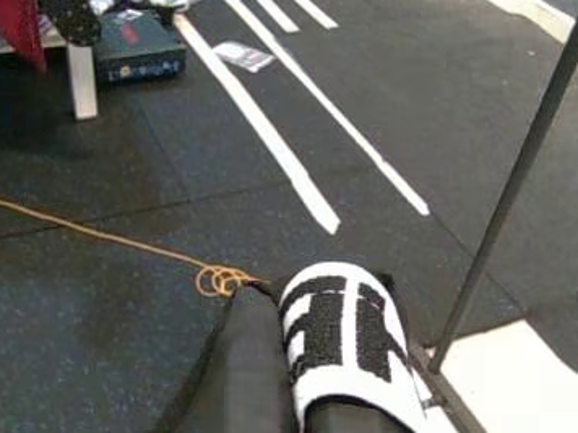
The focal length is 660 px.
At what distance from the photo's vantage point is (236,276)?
1113mm

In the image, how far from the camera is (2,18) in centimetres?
102.0

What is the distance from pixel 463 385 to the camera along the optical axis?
1043mm

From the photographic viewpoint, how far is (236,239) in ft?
3.875

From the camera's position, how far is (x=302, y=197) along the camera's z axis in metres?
1.294

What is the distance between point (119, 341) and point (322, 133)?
2.294ft

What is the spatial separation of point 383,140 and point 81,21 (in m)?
0.732

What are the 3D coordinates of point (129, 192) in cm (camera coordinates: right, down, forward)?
(-30.5, -4.6, 123.1)

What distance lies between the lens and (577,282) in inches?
49.29

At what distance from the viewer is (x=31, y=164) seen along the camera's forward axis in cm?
124.9

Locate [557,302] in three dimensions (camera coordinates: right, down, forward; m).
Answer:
(0.475, 0.154, 1.206)

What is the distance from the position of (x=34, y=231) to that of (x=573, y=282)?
981mm

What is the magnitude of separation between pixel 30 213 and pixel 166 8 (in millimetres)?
807

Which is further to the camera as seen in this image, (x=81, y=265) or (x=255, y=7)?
(x=255, y=7)

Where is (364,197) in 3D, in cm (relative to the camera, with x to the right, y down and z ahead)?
(14.8, -3.8, 132.4)

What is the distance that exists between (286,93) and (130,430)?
936mm

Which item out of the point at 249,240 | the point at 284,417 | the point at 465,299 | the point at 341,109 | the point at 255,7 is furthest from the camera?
the point at 255,7

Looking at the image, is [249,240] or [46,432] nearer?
[46,432]

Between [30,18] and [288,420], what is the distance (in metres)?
1.095

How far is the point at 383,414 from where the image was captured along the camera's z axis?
0.073 meters

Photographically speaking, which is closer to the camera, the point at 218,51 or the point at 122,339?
the point at 122,339

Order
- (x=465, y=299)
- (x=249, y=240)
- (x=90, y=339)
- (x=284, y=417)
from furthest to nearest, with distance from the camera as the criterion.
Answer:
(x=249, y=240)
(x=90, y=339)
(x=465, y=299)
(x=284, y=417)

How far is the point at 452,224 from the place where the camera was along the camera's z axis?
1310 mm
